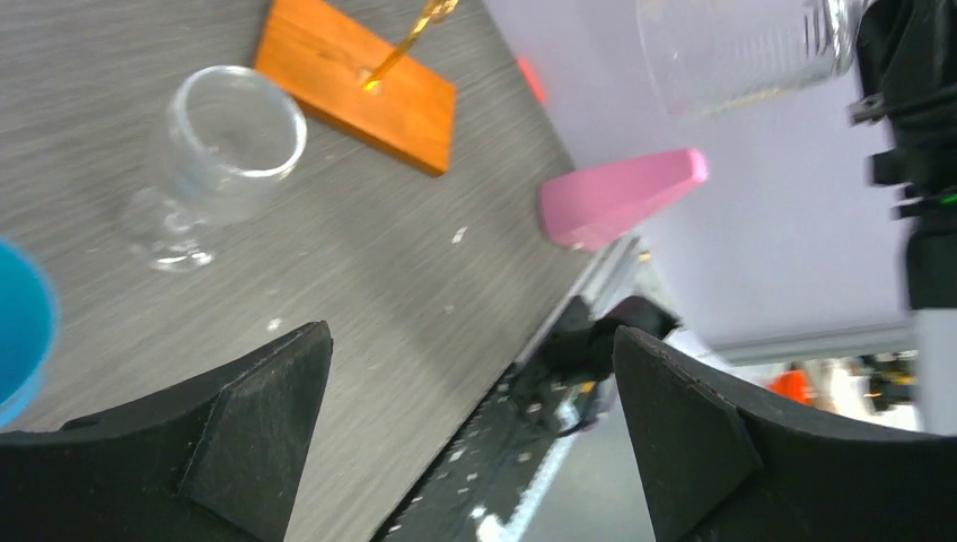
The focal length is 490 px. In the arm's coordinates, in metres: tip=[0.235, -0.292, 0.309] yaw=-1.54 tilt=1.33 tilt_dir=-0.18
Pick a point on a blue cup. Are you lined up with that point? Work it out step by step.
Blue cup: pixel (28, 298)
Where the gripper would land if lowered vertically: (207, 407)
Offset right in the image ≈ -0.106 m
Offset up in the image ≈ 0.021 m
Image right, in the arm's axes = (cos(yaw), sin(yaw)) = (cos(-1.54), sin(-1.54)) = (0.031, -1.000)
Image up, in the arm's axes = (-sin(yaw), cos(yaw)) = (1.000, 0.031)
Move = offset right × image right + offset up × image up = -0.106 × (0.031, -1.000) + 0.021 × (1.000, 0.031) = (0.018, 0.107) m
Goal = tip + move = (0.235, -0.292) + (0.018, 0.107) = (0.253, -0.185) m
Length of the move = √(0.018² + 0.107²) = 0.109 m
Lined up (within 0.02 m)? 0.109 ≥ 0.02, so no
